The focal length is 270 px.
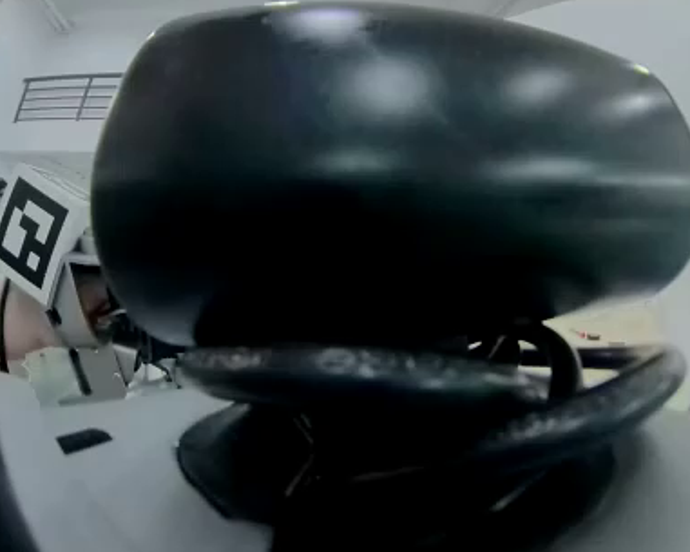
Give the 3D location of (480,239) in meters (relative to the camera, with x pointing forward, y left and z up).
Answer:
(0.062, -0.033, 0.008)

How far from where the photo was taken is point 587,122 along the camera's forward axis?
0.162 feet

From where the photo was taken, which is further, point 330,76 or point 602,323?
point 602,323

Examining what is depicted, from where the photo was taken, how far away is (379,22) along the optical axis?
0.170 feet

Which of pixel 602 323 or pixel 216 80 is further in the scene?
pixel 602 323

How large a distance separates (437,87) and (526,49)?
33 millimetres

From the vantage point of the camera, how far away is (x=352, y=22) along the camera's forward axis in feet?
0.171

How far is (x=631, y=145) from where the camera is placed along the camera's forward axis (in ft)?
0.158

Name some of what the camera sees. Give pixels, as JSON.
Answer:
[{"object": "coiled cord", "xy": [442, 382]}]

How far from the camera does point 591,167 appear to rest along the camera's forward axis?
51 mm

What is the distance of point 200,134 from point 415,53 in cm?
5.7

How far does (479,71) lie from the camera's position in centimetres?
5.1

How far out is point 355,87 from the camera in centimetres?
5.4

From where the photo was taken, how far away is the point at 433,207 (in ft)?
0.191

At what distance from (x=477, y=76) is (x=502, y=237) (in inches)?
1.66

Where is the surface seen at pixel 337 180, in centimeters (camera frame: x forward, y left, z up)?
(5.8, 0.2, 2.1)

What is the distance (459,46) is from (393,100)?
0.026m
